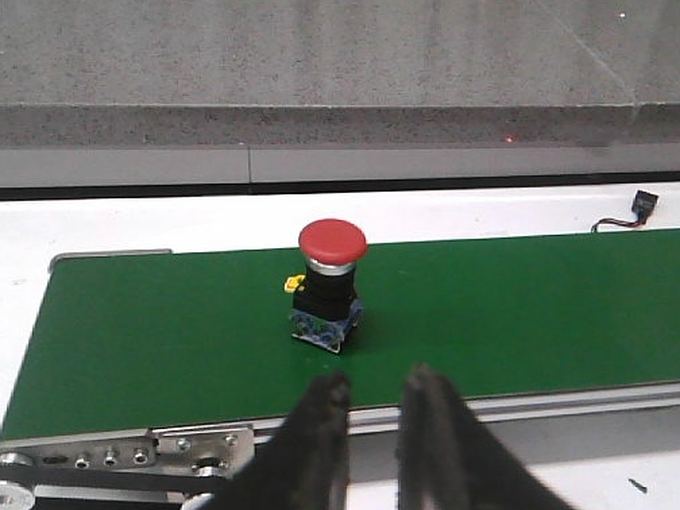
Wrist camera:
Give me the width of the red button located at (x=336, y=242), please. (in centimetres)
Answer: 3.8
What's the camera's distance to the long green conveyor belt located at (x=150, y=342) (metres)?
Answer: 0.400
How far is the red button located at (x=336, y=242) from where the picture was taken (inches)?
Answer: 14.8
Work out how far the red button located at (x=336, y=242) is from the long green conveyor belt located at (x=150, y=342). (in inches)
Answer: 5.1
